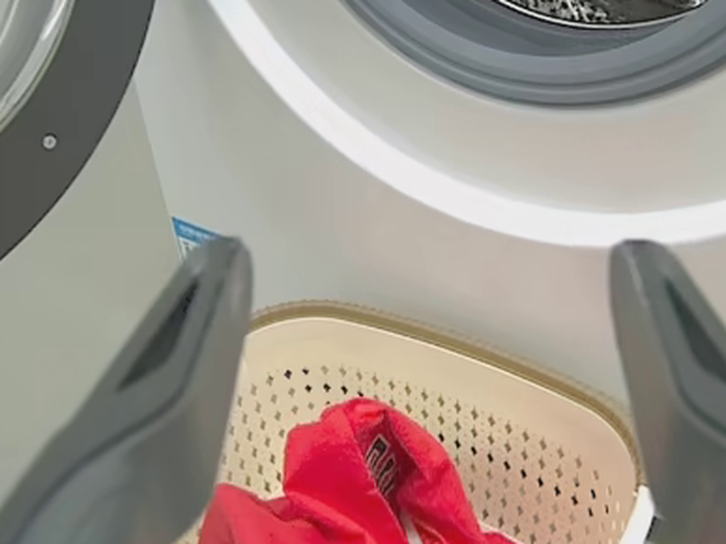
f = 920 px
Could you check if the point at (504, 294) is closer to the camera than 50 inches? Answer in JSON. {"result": true}
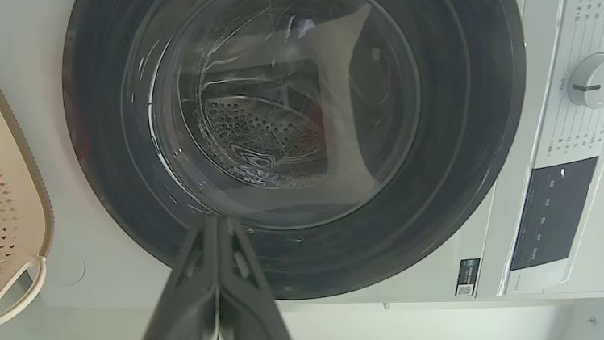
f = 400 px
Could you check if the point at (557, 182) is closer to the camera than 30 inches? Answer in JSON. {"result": true}
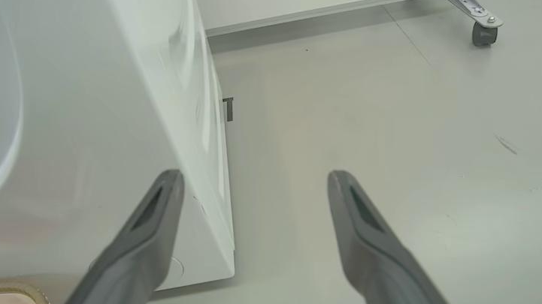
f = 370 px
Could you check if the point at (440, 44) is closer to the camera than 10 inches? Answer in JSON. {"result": false}
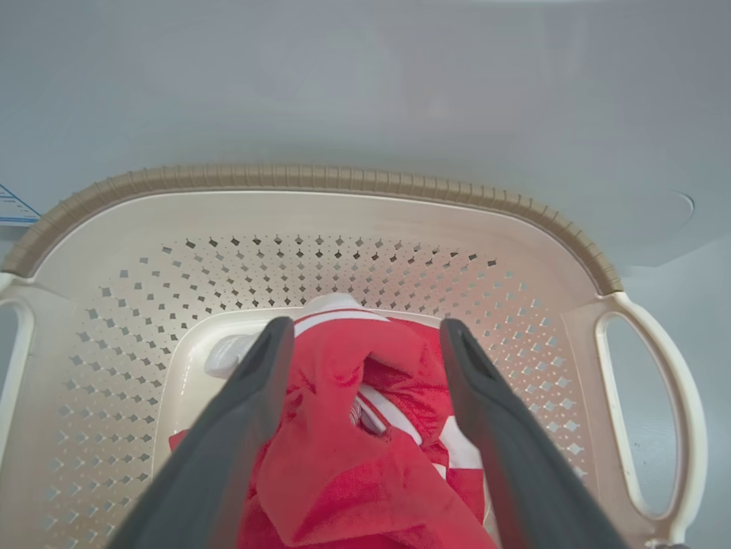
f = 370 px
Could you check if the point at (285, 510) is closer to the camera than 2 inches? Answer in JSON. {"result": false}
